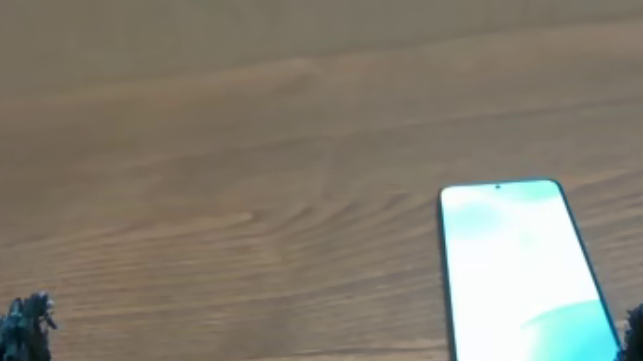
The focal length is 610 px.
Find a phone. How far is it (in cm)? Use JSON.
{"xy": [533, 339], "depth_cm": 27.9}
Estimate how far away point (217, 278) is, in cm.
35.7
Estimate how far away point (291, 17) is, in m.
0.59
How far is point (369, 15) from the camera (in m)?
0.59
